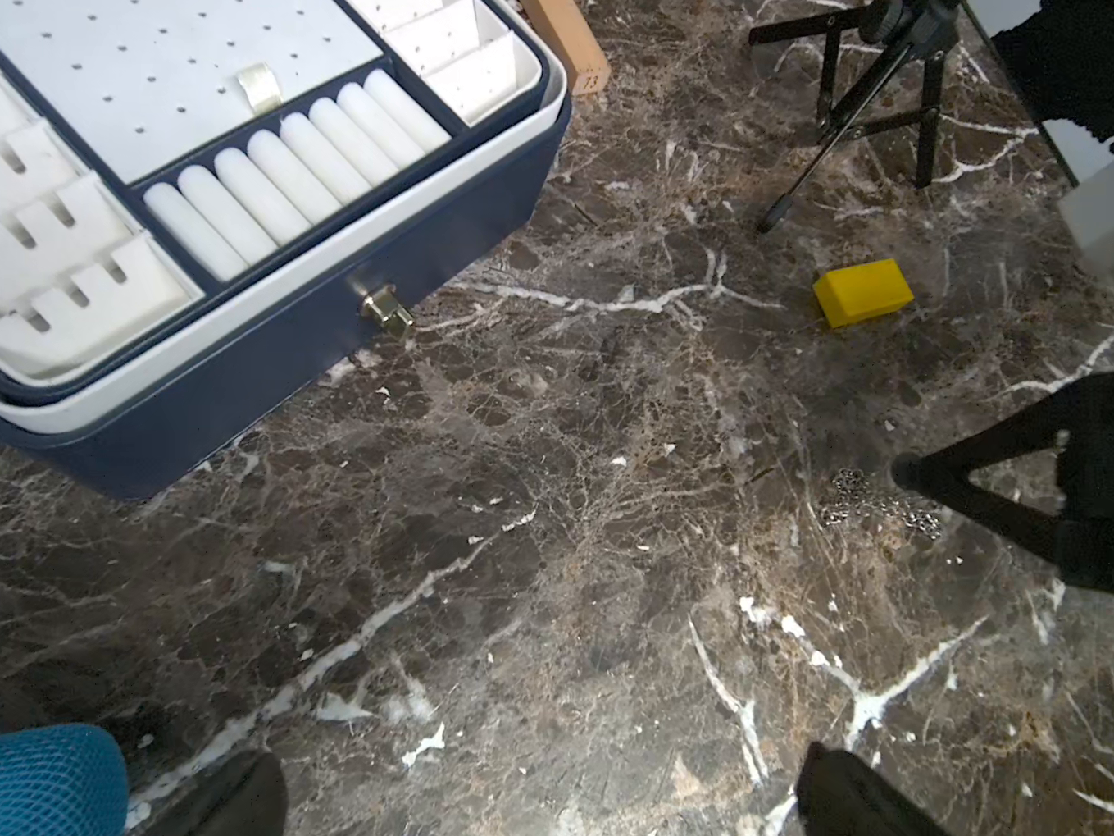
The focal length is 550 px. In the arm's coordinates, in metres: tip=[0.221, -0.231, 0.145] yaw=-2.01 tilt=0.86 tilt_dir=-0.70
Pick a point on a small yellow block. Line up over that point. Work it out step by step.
Small yellow block: at (863, 290)
Going straight down, the gripper lands at: (444, 723)
Error right in the image ~ 0.237 m
Error up in the image ~ 0.222 m
Image right, in the arm's axes = (cos(yaw), sin(yaw)) = (cos(-2.01), sin(-2.01)) = (-0.425, -0.905)
Image up, in the arm's axes = (-sin(yaw), cos(yaw)) = (0.905, -0.425)
Move = error right * image right + error up * image up = 0.237 * (-0.425, -0.905) + 0.222 * (0.905, -0.425) = (0.100, -0.309) m
Target = tip + move = (0.221, -0.231) + (0.100, -0.309) = (0.321, -0.540) m
Length of the move = sqrt(0.100**2 + (-0.309)**2) = 0.325 m
Lined up before the move (within 0.02 m)? 0.325 >= 0.02, so no
